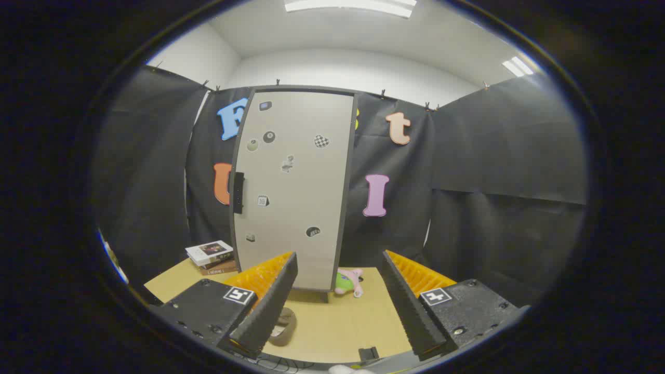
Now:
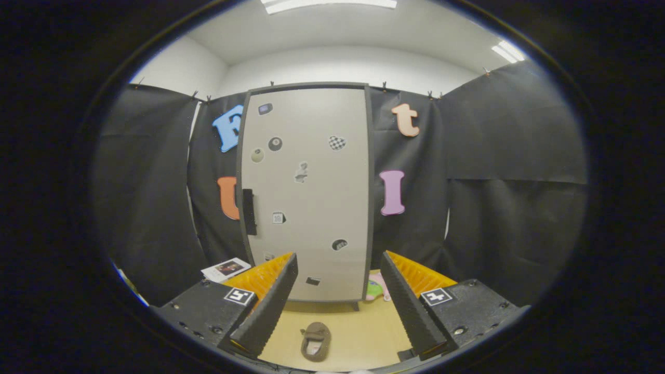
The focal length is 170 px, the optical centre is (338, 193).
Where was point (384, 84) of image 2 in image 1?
[383, 92]
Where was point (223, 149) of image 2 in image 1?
[223, 137]
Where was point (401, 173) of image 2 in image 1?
[386, 178]
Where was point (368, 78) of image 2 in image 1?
[368, 84]
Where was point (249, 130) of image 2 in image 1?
[248, 123]
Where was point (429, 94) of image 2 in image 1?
[426, 105]
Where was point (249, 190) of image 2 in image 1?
[241, 173]
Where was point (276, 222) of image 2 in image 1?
[260, 204]
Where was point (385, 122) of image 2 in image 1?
[377, 128]
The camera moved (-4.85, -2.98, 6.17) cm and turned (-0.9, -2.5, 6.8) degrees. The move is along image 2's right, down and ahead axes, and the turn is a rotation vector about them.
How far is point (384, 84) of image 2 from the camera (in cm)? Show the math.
Same point in image 1: (383, 92)
Lens distortion: too large to triangulate
Depth by eye ≈ 98.3 cm
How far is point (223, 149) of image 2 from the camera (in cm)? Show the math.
Same point in image 1: (223, 137)
Lens distortion: too large to triangulate
Depth by eye ≈ 93.2 cm
